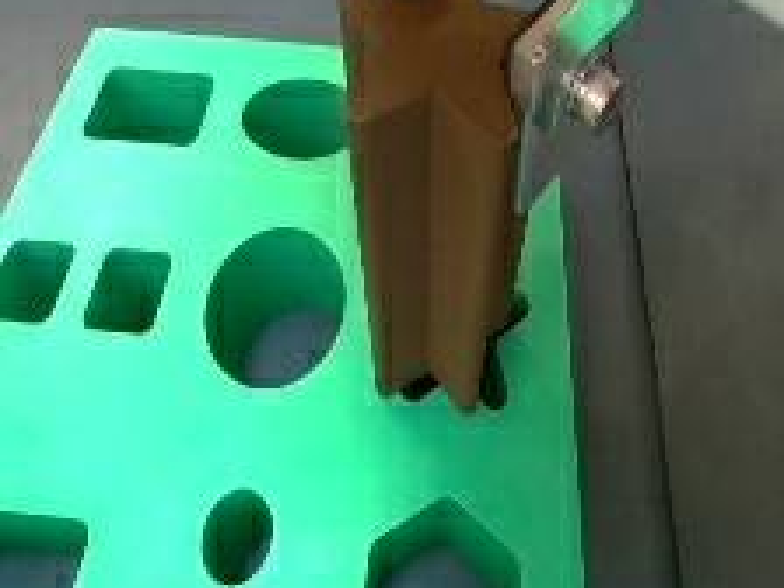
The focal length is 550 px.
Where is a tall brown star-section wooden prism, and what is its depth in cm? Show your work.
Location: (435, 138)
Opposite edges: (355, 180), (509, 180)
Apparent size = 509 - 355 = 154 px
Physical size ≈ 3.5 cm
Depth = focal length × physical size / apparent size = 550 × 3.5 / 154 = 12.5 cm
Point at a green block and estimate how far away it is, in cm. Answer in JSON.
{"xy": [148, 246], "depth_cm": 21.5}
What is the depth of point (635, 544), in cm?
22.1
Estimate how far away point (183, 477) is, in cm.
17.7
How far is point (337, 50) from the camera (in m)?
0.27
